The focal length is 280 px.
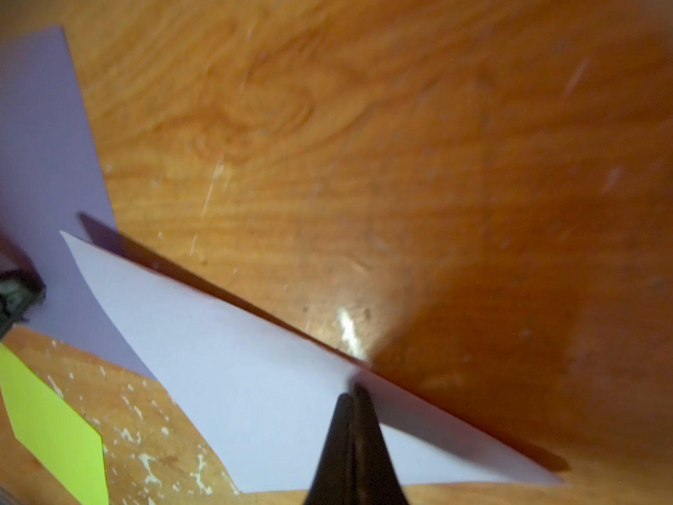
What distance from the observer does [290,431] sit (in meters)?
0.120

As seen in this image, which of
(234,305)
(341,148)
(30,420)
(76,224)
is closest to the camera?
(341,148)

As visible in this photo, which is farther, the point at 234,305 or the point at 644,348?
the point at 234,305

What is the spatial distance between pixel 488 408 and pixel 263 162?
9.4 cm

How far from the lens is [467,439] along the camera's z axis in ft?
0.275

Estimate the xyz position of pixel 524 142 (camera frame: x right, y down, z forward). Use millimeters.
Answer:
(40, -22, 58)

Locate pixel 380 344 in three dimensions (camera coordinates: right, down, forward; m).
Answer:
(0.014, 0.027, 0.089)

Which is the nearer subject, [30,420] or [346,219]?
[346,219]

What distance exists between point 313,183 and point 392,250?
1.14 inches

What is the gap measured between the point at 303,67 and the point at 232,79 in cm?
2.4

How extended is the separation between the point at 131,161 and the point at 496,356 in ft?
0.460

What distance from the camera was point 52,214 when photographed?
0.489ft

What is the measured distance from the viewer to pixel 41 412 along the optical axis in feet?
0.827

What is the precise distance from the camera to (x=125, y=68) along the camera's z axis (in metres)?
0.100

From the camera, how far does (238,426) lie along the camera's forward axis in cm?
13.5

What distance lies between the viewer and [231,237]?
0.102 metres

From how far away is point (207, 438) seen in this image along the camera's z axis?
150mm
